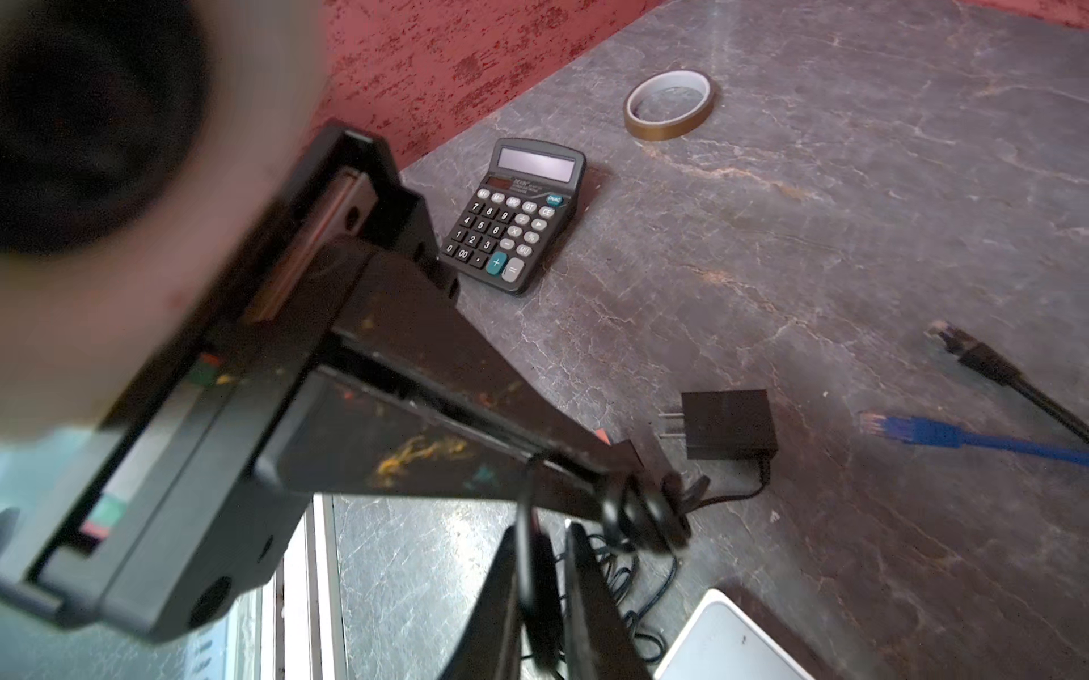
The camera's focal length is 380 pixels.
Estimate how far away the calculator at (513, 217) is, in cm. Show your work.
True size ≈ 14.9 cm
Edge pixels: (480, 280), (554, 143)
Size in pixels = √((554 − 480)² + (280 − 143)²) = 156 px
Depth = focal length × true size / size in pixels = 380 × 14.9 / 156 = 36.3 cm
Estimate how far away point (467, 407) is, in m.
0.080
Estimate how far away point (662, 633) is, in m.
0.214
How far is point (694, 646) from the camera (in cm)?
19.1
